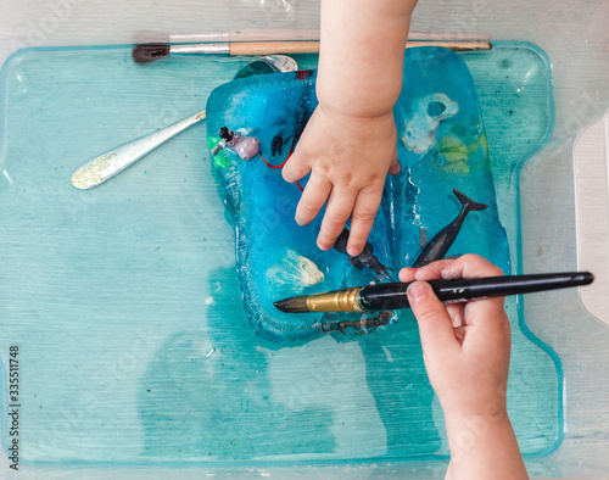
Given the black paintbrush handle at (471, 289) and the black whale figurine, the farther one from the lens is the black whale figurine.
The scene depth at the blue ice block is fifty-nine centimetres.
The wooden brush handle at (314, 48) lies at roughly sixty-one centimetres from the camera.
The direct distance between the wooden brush handle at (314, 48) and the black whale figurine at (447, 233) works out to twenty centimetres.
Between the black paintbrush handle at (471, 289) and the spot at (185, 33), the distance is thirty-six centimetres.
The camera sees the spot at (560, 48) at a depth of sixty-five centimetres.
Between the spot at (14, 241) and the spot at (392, 68), the greater distance from the camera belongs to the spot at (14, 241).
